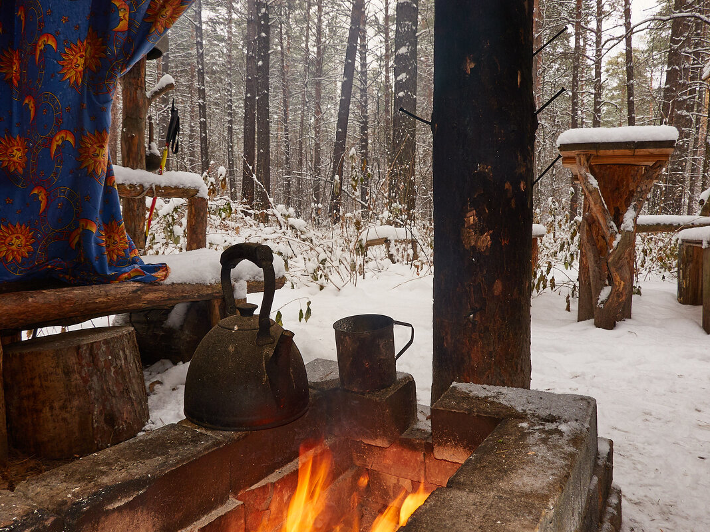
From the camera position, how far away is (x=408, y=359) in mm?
3908

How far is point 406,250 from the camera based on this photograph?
7.18 m

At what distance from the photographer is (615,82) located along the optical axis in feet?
68.3

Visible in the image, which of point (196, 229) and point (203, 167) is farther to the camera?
point (203, 167)

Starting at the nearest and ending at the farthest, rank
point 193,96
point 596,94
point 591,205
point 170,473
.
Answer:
point 170,473
point 591,205
point 596,94
point 193,96

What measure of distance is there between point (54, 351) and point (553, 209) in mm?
6634

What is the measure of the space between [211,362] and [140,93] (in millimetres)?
3397

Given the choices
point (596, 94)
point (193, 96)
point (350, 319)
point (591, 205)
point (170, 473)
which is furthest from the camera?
point (193, 96)

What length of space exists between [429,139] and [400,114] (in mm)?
11907

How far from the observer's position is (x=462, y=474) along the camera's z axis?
4.21 ft

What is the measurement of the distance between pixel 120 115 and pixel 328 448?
4330 mm

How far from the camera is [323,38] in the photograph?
837 inches

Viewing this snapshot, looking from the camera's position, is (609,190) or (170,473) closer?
(170,473)

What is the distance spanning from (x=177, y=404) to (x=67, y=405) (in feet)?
2.52

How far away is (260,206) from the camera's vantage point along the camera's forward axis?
9.42 m

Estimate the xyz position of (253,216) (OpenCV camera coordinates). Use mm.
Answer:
(-2201, -1075, 9853)

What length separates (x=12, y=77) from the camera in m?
2.36

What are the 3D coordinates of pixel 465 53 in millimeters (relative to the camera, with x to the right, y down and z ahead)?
(476, -914, 1941)

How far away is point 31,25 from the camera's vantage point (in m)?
2.30

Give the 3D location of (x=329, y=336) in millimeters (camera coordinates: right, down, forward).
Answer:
(-239, 652, 4215)

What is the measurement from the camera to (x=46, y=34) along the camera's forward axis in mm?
2333

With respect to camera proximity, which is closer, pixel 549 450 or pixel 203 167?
pixel 549 450

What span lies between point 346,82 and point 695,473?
1347 centimetres
